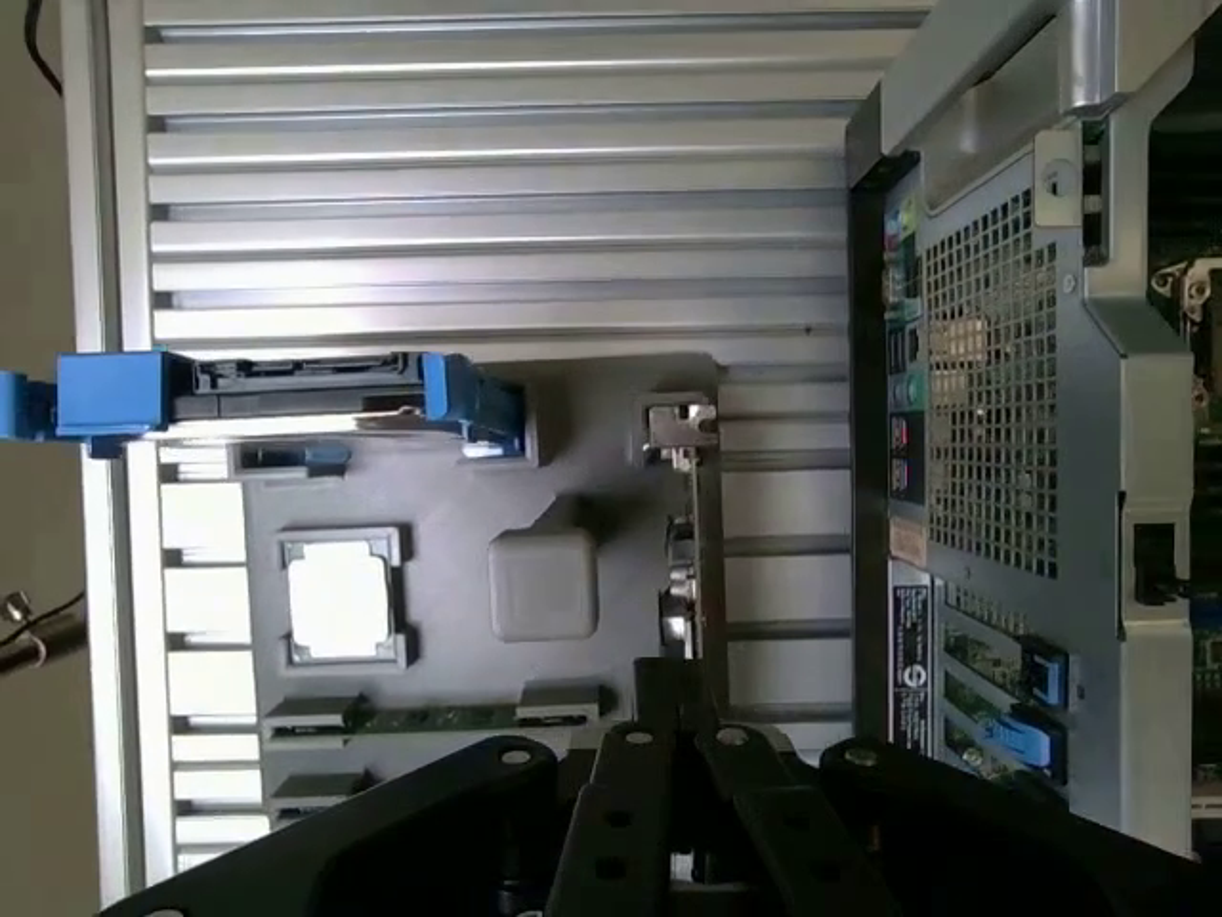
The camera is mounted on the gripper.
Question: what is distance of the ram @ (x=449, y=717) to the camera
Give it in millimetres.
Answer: 328 millimetres

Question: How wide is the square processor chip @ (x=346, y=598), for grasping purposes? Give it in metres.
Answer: 0.043 metres

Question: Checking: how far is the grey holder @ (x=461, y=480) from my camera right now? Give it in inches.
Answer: 13.2 inches

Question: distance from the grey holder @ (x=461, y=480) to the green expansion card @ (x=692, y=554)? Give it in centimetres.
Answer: 12.1 centimetres

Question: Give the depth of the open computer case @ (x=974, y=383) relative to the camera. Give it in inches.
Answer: 9.8 inches

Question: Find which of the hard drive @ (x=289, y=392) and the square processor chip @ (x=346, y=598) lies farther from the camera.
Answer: the square processor chip

